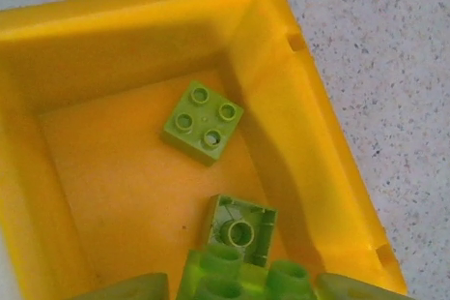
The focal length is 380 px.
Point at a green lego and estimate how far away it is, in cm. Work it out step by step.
Pixel: (200, 126)
Endpoints: (185, 151), (219, 94)
Size in pixels = √((219 - 185)² + (151 - 94)²) = 66 px
Physical size ≈ 3.4 cm
Distance = focal length · physical size / size in pixels = 380 · 3.4 / 66 = 19.6 cm
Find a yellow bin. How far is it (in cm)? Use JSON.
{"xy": [69, 87], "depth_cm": 16.8}
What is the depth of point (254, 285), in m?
0.085
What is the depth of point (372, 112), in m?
0.245
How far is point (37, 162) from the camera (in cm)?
14.6
